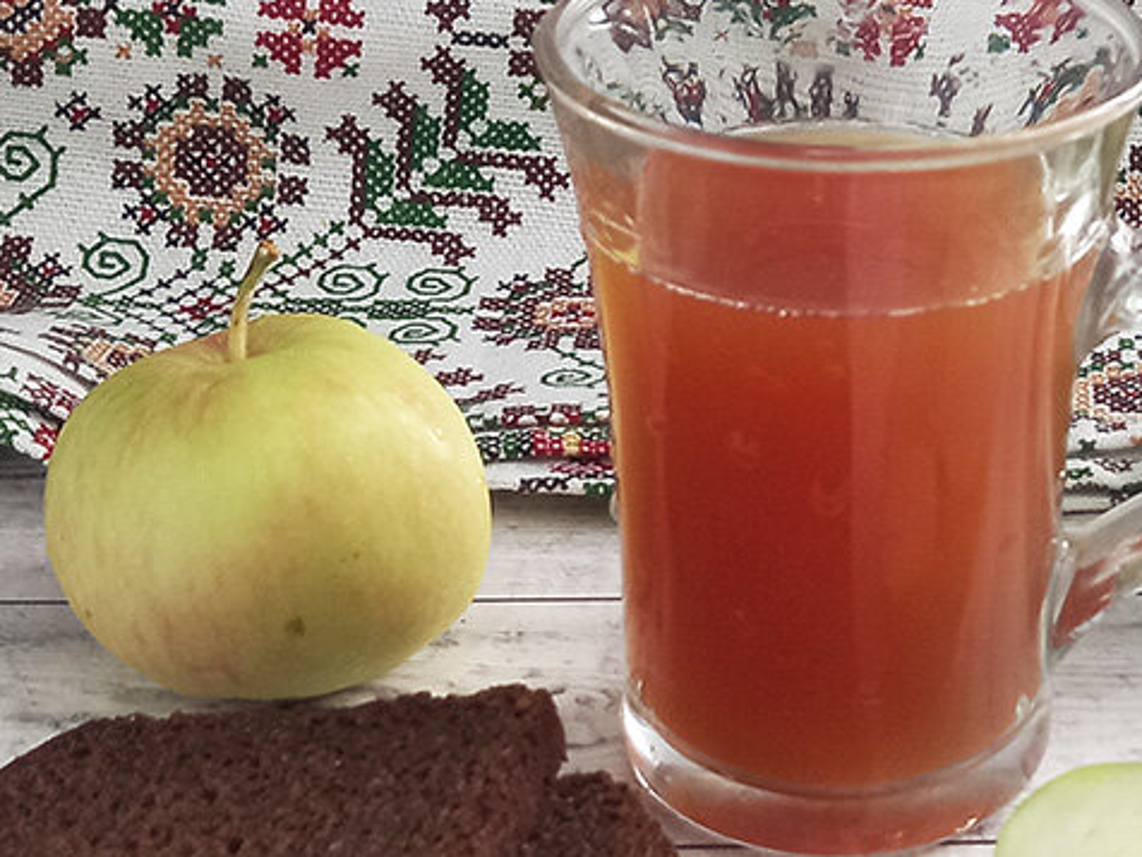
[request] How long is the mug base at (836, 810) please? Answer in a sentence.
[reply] It measures roughly 5.4 cm.
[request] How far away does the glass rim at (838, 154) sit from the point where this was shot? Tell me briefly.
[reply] Estimated at 37.6 cm.
